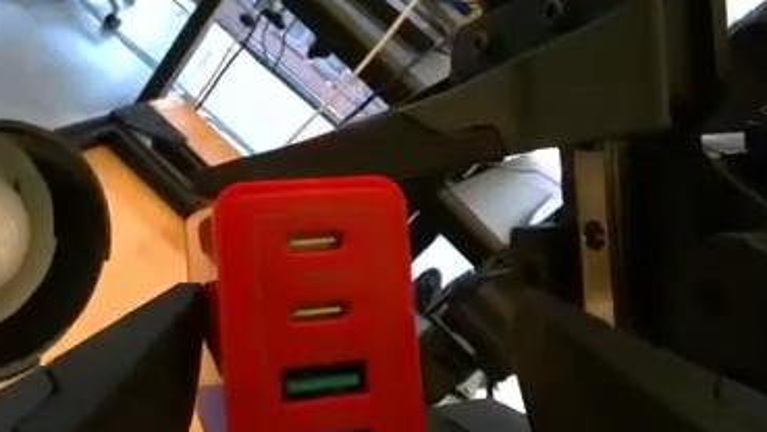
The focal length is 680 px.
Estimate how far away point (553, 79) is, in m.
0.115
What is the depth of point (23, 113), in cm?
214.0
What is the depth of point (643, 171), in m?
0.133
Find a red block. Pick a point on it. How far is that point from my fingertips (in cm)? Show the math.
Where the fingertips would meet: at (355, 316), depth ≈ 11.0 cm
Red block: at (321, 345), depth ≈ 9.0 cm
Forward = object depth - fingertip depth = 9.0 - 11.0 = -2.0 cm
Right of the fingertips ≈ -0.6 cm
Down from the fingertips ≈ 0.1 cm
Distance = sqrt(forward^2 + right^2 + down^2) = sqrt((-2.0)^2 + (-0.6)^2 + 0.1^2) = 2.1 cm
